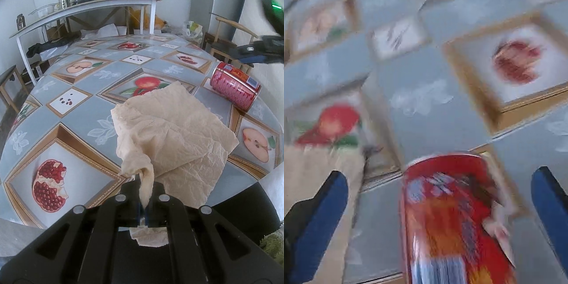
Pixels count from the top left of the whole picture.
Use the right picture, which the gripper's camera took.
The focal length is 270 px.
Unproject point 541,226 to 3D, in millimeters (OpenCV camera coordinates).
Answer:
(81, 63, 178)

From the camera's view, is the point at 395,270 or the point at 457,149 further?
the point at 457,149

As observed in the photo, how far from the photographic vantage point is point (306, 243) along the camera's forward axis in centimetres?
8.4

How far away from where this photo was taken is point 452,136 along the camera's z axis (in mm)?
233

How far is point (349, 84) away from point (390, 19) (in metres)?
0.115

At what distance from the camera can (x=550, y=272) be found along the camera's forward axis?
0.160 meters

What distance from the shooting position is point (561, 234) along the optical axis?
3.32 inches

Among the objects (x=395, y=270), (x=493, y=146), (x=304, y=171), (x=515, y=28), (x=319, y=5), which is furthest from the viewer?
(x=319, y=5)

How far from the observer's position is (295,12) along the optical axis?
414 mm

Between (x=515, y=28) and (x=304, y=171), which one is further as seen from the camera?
(x=515, y=28)

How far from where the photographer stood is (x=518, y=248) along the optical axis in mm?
176

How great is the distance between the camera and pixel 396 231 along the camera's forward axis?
0.670 ft

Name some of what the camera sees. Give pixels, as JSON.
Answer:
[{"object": "red can", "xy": [456, 232]}]

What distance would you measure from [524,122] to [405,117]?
0.357 feet

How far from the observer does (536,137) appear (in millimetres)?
213

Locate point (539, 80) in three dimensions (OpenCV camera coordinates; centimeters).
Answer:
(10.8, -5.7, 24.0)

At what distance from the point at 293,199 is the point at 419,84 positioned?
169 millimetres

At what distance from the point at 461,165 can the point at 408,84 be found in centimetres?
14.2
